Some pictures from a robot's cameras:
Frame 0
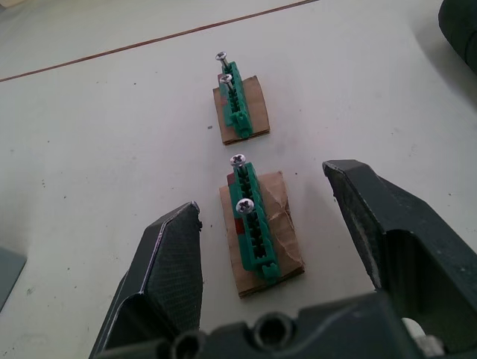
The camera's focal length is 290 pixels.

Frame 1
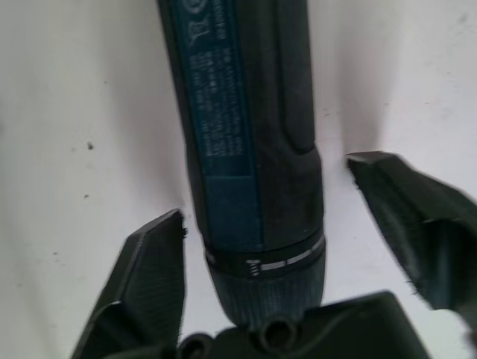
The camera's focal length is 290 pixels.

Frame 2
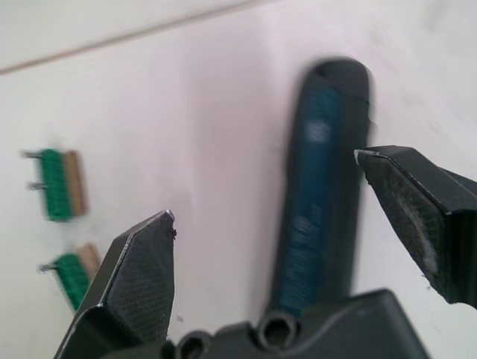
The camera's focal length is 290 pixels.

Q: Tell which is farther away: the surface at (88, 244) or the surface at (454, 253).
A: the surface at (88, 244)
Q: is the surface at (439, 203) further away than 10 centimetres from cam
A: no
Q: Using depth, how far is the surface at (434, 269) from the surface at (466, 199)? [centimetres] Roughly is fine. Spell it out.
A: two centimetres
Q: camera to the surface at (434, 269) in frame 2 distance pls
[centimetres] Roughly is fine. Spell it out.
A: seven centimetres
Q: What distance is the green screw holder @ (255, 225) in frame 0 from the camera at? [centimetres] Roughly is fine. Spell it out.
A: nine centimetres
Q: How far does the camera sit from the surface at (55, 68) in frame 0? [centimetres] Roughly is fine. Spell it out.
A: twenty-three centimetres
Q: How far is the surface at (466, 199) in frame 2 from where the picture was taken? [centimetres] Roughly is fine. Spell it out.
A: six centimetres
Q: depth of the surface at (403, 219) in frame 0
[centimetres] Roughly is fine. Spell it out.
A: six centimetres
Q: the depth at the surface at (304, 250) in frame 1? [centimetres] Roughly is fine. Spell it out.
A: nine centimetres
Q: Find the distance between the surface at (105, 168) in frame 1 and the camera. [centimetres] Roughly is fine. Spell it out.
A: eleven centimetres
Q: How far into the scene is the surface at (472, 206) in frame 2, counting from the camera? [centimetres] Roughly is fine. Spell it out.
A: six centimetres
